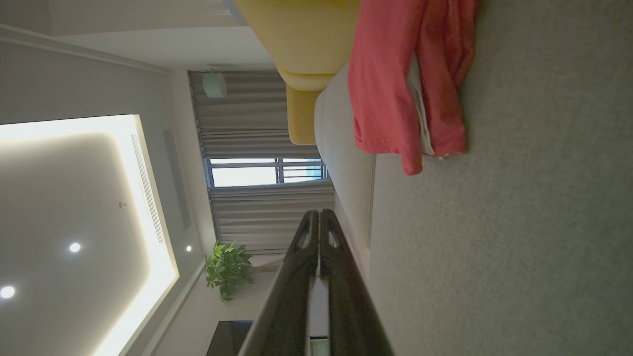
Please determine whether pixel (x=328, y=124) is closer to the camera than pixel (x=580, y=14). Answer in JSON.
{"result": false}
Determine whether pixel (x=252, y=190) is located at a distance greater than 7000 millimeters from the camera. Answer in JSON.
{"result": false}
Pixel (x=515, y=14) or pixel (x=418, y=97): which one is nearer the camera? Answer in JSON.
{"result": "pixel (x=515, y=14)"}
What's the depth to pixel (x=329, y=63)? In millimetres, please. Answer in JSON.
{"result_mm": 1068}
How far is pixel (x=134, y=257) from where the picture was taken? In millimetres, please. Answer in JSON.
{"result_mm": 2680}
